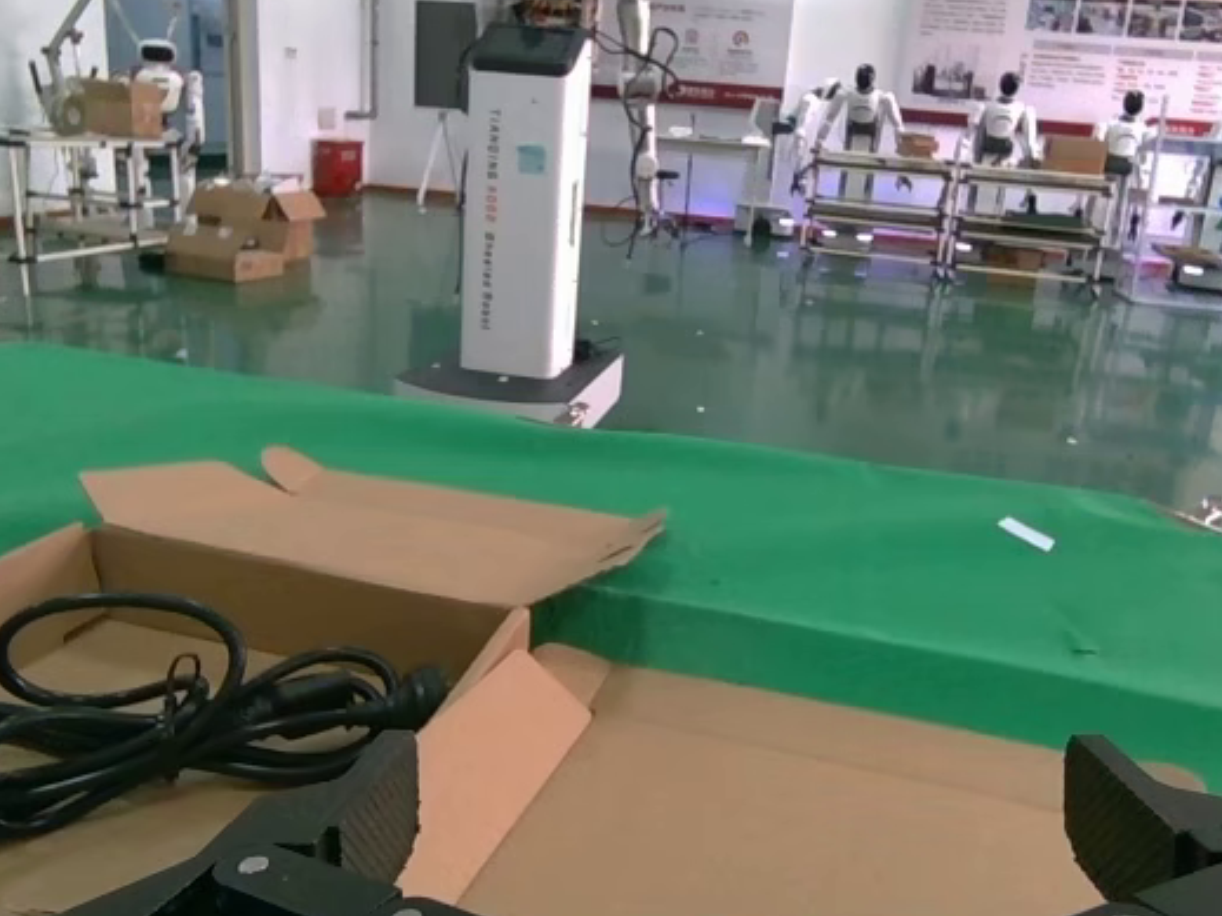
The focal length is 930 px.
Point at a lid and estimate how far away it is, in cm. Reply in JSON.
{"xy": [502, 561], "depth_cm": 53.8}
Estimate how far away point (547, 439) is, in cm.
78.9
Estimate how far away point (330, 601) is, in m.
0.462
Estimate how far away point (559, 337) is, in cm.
268.7
